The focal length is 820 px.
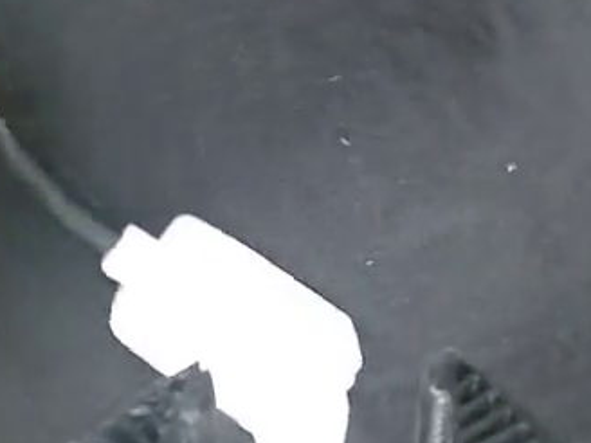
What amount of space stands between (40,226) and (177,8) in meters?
0.055

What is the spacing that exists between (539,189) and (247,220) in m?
0.066

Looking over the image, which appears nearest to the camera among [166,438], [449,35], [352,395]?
[166,438]

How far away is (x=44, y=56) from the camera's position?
16.8 cm

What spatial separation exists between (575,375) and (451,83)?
0.261 feet

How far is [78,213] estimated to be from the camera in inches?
7.02

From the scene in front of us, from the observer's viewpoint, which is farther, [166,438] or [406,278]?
[406,278]

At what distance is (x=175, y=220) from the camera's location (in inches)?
7.09

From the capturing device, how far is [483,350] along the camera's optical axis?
196 millimetres

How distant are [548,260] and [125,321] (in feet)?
0.323

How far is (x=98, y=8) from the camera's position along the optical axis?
166 mm

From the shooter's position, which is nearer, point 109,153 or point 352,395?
point 109,153

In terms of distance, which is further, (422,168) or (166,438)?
(422,168)

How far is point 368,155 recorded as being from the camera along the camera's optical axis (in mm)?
180

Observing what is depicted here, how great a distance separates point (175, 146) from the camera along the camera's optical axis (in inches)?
6.92

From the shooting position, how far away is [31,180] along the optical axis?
0.176m

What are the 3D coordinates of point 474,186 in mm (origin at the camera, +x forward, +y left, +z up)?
(184, -40, 8)

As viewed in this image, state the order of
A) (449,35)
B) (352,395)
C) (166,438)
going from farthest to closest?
(352,395) > (449,35) > (166,438)

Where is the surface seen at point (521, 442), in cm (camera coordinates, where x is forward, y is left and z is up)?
(10.6, -3.0, -2.9)

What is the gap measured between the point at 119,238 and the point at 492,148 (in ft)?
0.277

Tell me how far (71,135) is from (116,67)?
0.017 meters

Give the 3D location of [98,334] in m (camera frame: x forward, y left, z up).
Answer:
(0.187, 0.046, -0.026)

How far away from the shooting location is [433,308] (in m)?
0.192
